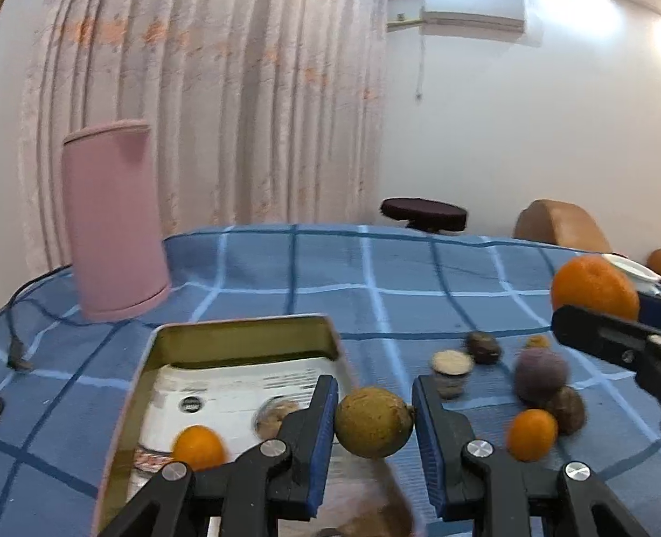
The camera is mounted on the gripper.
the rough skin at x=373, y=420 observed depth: 9.5 cm
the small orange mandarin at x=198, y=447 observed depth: 15.6 cm
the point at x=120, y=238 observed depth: 32.2 cm
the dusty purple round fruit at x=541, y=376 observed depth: 20.9 cm
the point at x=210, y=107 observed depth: 111.9 cm
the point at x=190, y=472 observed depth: 6.4 cm
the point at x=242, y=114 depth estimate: 131.0 cm
